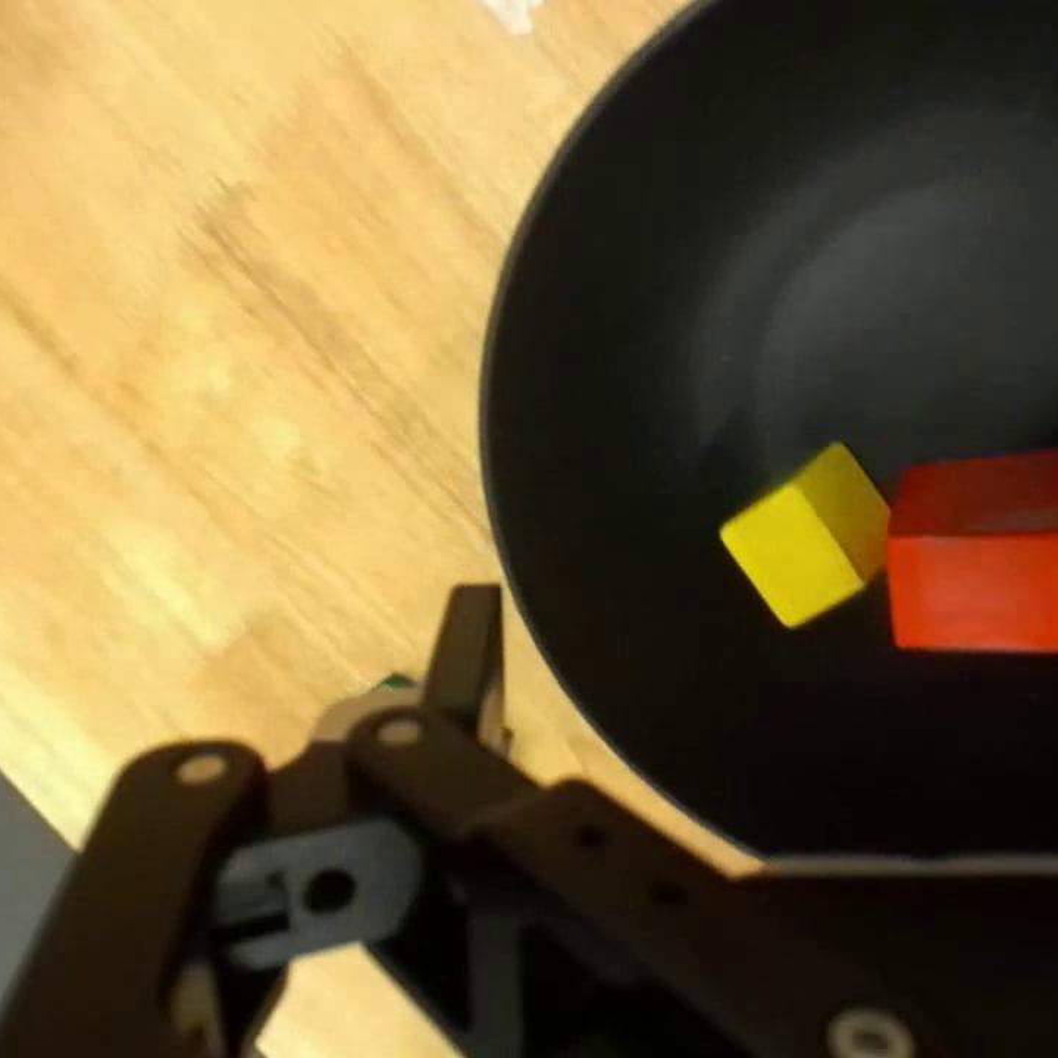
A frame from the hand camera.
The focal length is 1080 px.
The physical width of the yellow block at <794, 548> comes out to 3.4 centimetres.
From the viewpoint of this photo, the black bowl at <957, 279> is 22.5 centimetres away.
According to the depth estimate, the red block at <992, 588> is 20.8 centimetres from the camera.
